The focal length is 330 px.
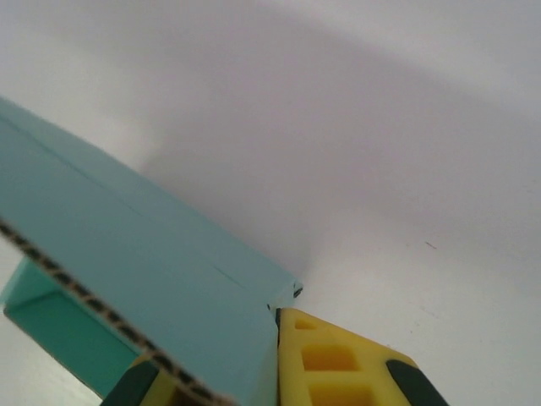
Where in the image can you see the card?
(144, 271)

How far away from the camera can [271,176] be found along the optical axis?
0.24 m

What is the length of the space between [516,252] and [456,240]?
0.04m

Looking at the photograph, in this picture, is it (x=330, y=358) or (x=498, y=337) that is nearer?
(x=330, y=358)

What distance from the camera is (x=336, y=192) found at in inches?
9.23

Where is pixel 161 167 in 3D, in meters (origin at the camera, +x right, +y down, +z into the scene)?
(-0.084, -0.027, 0.250)

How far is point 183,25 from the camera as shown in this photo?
273mm

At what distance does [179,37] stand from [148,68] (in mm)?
37

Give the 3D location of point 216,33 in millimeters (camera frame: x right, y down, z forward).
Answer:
(-46, -138, 269)

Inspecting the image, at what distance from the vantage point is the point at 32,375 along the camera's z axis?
22.7 centimetres

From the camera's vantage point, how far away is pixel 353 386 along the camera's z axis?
2.32 inches

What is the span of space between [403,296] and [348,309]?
0.122 feet

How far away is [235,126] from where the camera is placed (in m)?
0.25

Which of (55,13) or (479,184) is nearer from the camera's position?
(479,184)

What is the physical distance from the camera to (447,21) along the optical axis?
25.3cm

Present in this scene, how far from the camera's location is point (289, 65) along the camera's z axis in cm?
25.7

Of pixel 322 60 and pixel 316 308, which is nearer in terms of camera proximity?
pixel 316 308

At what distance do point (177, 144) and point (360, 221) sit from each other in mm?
147
